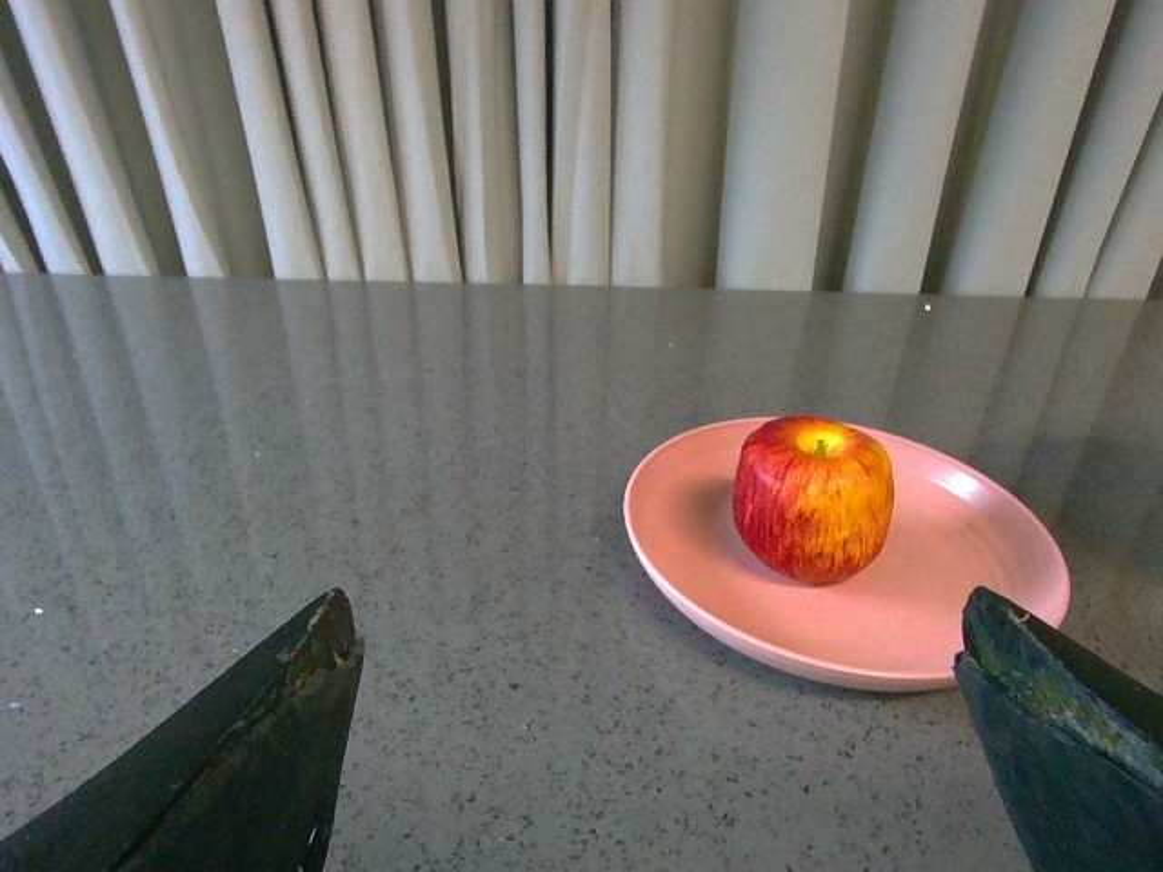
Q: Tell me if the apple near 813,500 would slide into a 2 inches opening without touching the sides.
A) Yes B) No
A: B)
